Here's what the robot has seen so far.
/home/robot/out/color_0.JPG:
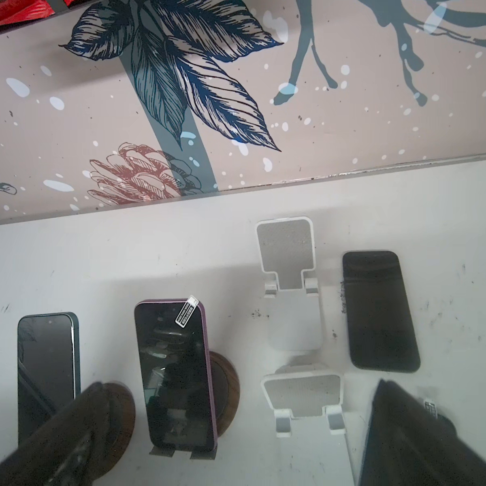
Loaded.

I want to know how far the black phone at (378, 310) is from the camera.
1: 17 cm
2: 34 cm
2
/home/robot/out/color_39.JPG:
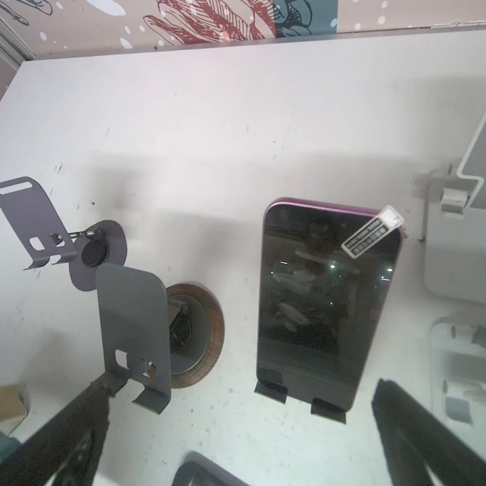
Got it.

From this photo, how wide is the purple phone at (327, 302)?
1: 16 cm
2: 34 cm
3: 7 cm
3
